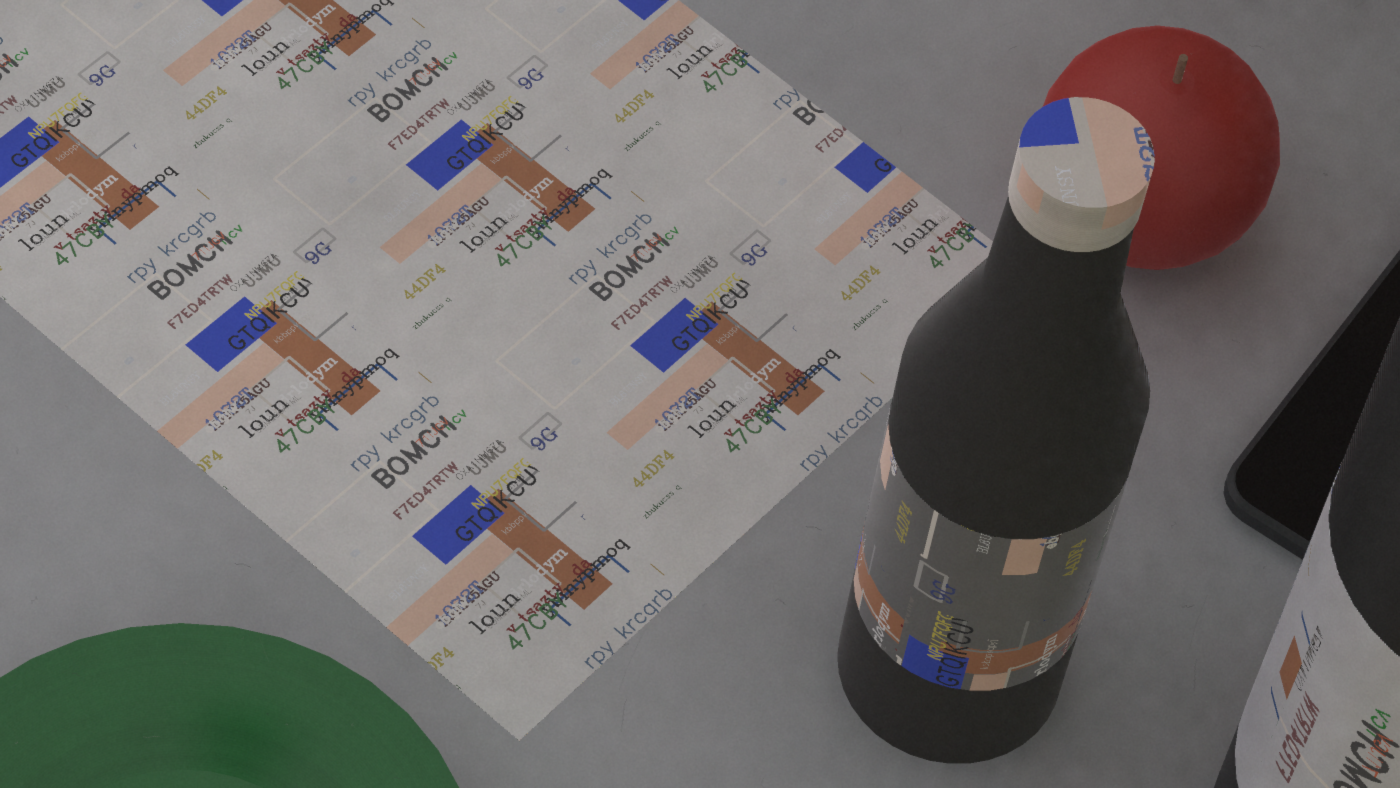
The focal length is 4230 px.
Looking through the camera, the bottle near (1005, 456) is about 985 mm away.
The depth at the surface at (899, 692) is 1085 mm.
In camera coordinates, the surface at (297, 470) has a depth of 1138 mm.
The direct distance between the surface at (297, 265) and the bottle near (1005, 456) works out to 267 mm.
The actual distance between the surface at (707, 509) and the surface at (875, 383) is close to 63 mm.
